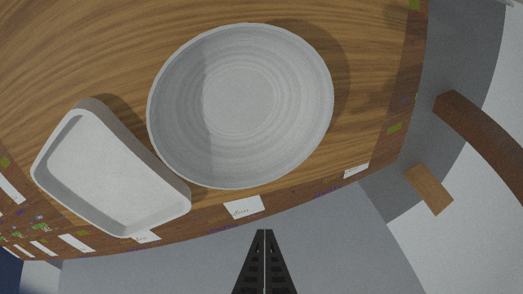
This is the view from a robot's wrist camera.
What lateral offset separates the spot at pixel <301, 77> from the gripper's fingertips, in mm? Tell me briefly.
35 mm right, more or less.
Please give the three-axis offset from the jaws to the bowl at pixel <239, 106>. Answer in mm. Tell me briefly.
That's 27 mm left, 57 mm up and 121 mm forward.
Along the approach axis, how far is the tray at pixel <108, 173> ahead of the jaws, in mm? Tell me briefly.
Estimated 93 mm.
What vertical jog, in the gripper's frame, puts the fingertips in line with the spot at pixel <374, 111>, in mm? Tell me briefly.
Move 44 mm up.
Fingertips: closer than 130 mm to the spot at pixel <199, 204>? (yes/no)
no
